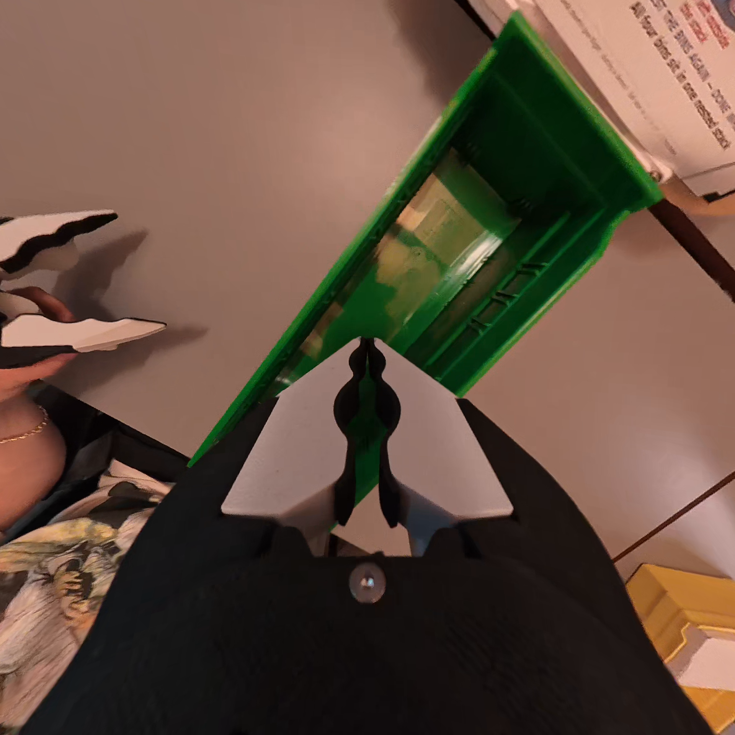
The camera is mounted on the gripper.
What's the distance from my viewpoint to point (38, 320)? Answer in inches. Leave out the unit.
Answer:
9.4
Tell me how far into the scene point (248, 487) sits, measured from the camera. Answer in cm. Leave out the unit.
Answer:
6.9
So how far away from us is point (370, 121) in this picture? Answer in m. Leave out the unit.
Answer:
0.301
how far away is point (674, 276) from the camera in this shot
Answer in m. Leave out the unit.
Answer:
0.354
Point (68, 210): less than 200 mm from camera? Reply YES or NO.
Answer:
NO
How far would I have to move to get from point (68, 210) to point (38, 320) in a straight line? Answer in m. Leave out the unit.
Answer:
0.167
